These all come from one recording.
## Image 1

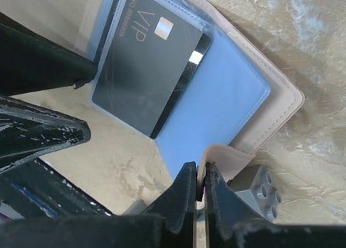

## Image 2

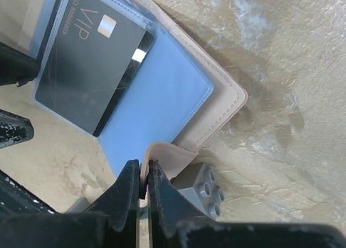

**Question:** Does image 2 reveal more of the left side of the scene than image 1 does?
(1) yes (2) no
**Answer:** 2

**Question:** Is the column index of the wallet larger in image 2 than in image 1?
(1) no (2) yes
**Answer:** 1

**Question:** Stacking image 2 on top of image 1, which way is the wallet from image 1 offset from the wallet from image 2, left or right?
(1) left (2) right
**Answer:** 2

